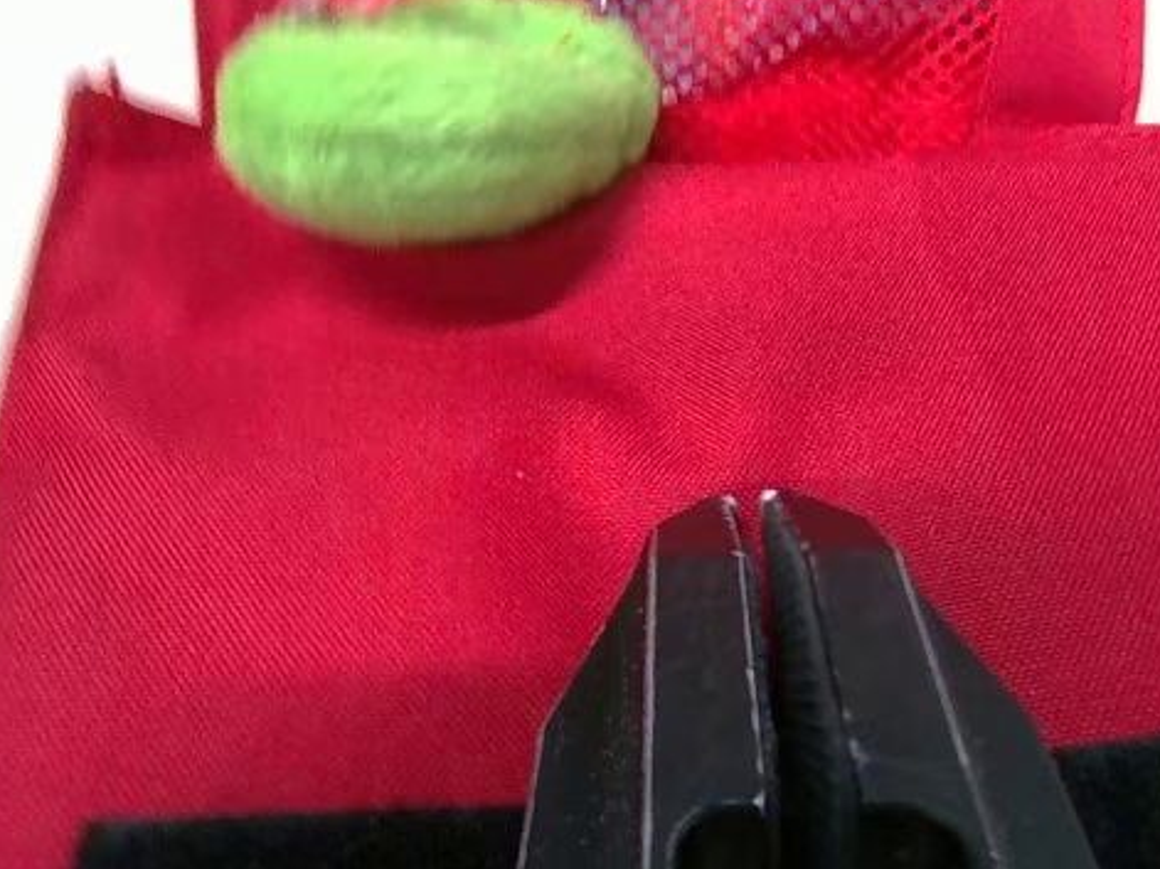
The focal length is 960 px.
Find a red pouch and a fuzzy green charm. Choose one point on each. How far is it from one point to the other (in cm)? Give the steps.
Red pouch: at (316, 500), depth ≈ 10.6 cm
Fuzzy green charm: at (459, 114), depth ≈ 10.9 cm
Difference in the image plane ≈ 4.6 cm
Depth difference = 10.9 - 10.6 = 0.3 cm
Total distance = √(difference in the image plane² + depth difference²) = √(4.6² + 0.3²) = 4.6 cm
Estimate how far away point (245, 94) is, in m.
0.109
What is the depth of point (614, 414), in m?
0.112
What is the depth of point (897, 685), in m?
0.064
